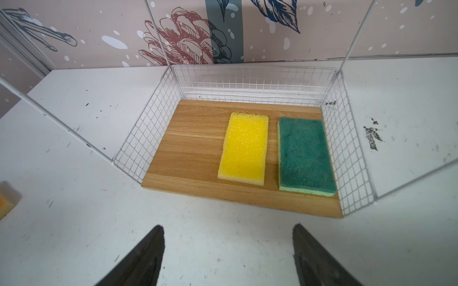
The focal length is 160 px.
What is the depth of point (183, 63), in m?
0.486
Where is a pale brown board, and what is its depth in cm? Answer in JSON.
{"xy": [185, 164], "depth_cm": 26.7}
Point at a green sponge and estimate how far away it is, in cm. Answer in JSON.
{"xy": [306, 175], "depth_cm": 22.0}
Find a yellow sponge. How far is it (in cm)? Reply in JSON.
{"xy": [242, 163], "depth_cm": 23.9}
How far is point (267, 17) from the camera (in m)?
0.386
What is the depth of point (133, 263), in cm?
6.6
